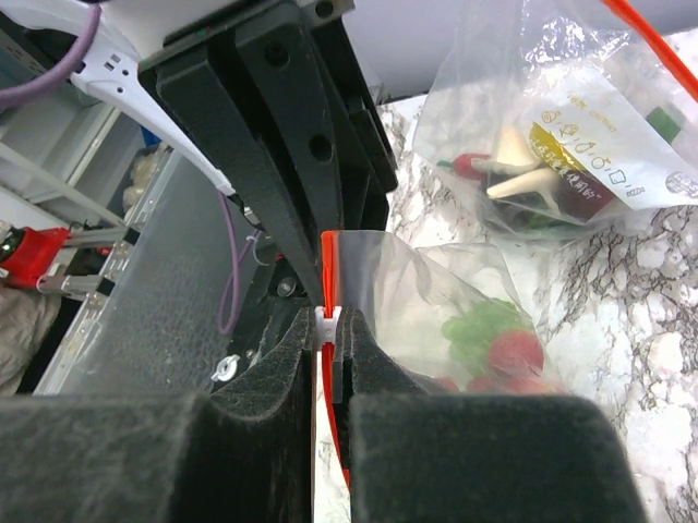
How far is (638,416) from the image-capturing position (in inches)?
13.07

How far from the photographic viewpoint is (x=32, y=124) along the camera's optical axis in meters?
2.077

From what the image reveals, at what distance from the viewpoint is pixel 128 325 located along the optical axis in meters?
0.749

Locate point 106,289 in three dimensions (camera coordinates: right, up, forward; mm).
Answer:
(-481, -51, 838)

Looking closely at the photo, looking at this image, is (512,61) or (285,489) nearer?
(285,489)

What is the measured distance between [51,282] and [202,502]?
43.92 inches

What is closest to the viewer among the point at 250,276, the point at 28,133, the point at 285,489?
the point at 285,489

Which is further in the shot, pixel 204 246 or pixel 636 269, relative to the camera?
pixel 204 246

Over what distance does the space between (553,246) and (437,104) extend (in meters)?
0.188

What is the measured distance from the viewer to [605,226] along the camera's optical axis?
41.8cm

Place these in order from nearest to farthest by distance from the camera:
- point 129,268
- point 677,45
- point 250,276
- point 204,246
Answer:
1. point 677,45
2. point 250,276
3. point 204,246
4. point 129,268

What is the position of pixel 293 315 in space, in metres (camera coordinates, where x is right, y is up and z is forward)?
(-0.074, -0.068, 0.562)

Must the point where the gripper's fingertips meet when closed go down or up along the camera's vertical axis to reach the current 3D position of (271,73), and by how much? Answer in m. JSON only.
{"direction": "up", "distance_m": 0.080}

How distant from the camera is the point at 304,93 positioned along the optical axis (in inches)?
5.61

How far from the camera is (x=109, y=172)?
230.3 cm

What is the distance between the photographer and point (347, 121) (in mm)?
171

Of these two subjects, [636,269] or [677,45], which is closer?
[636,269]

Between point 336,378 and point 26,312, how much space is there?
4.212ft

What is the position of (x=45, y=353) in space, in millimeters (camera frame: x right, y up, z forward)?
(-830, -245, 1152)

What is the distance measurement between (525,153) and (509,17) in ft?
0.359

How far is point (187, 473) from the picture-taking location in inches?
1.21

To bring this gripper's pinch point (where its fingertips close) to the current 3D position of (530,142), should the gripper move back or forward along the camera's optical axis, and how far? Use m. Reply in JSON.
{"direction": "forward", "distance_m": 0.200}

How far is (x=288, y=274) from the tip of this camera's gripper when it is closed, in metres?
0.462

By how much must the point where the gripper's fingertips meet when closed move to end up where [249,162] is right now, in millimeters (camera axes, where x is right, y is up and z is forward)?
(-30, 54, 5)

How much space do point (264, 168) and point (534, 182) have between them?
29.6 cm

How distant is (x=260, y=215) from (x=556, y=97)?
0.262m

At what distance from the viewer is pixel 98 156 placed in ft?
7.383
